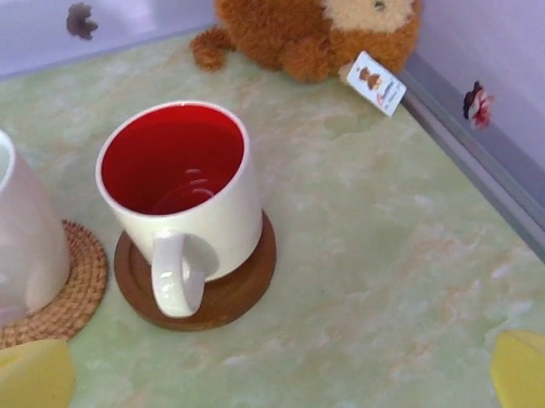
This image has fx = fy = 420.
Q: Measuring horizontal pixel position from the image's left edge, is the brown plush nearer to that edge than the red-lined white cup?
1) yes 2) no
A: 2) no
Q: If this photo were placed immediately to the left of another photo, would the red-lined white cup be closer to the join than to this photo's outer edge?
1) yes 2) no
A: 2) no
Q: Scanning upward from the bottom edge of the image, which of the red-lined white cup or the brown plush do you hit first?
1) the brown plush 2) the red-lined white cup
A: 2) the red-lined white cup
